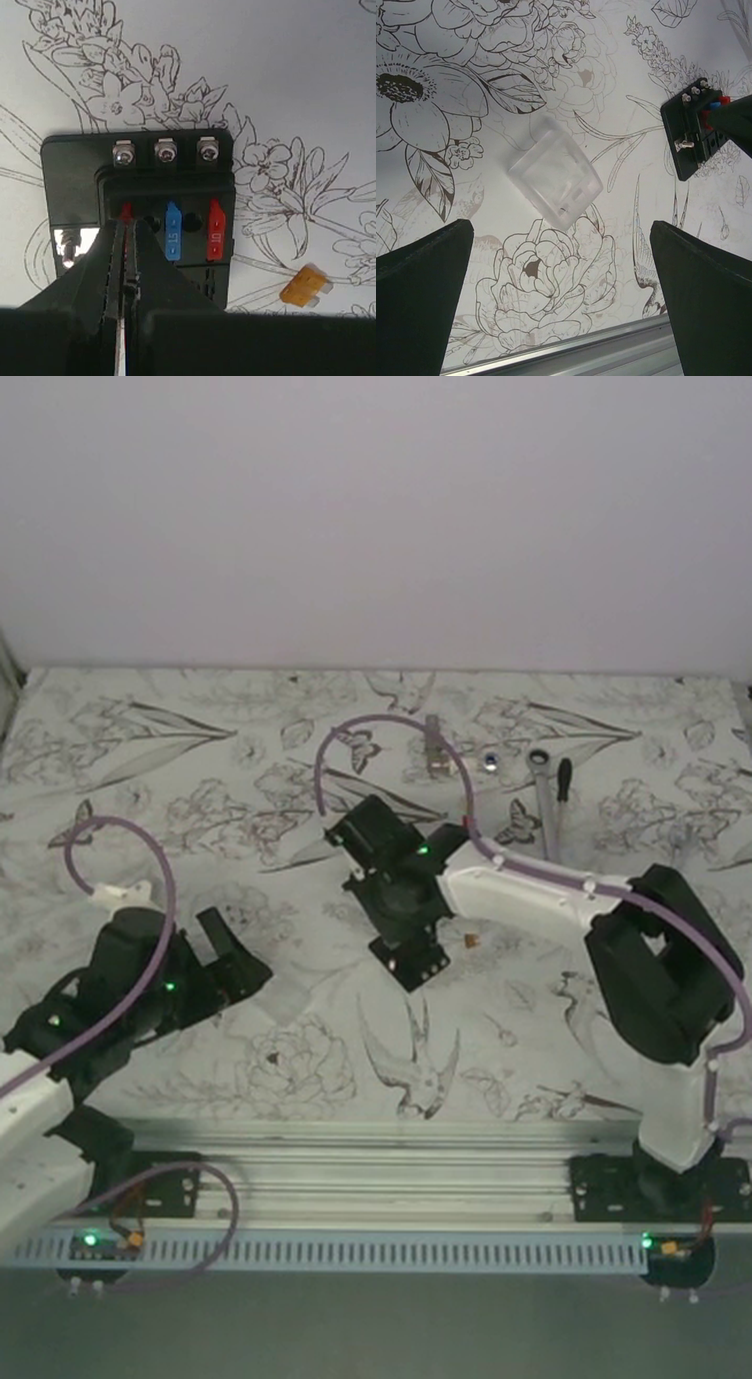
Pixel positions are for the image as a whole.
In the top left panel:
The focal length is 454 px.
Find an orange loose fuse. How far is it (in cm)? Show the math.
Position in the image: (305, 289)
Edges: (291, 304), (323, 271)
Size in the image = sqrt((323 - 291)^2 + (304 - 271)^2) = 46 px
Actual size ≈ 2.1 cm
Distance from the camera = focal length * actual size / size in the image = 454 * 2.1 / 46 = 20.7 cm
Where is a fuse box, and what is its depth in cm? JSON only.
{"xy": [155, 185], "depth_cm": 16.1}
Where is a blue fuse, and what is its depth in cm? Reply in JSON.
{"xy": [174, 226], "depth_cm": 15.9}
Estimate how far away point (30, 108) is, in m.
0.16
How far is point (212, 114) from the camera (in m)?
0.17
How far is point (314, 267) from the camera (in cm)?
19.8
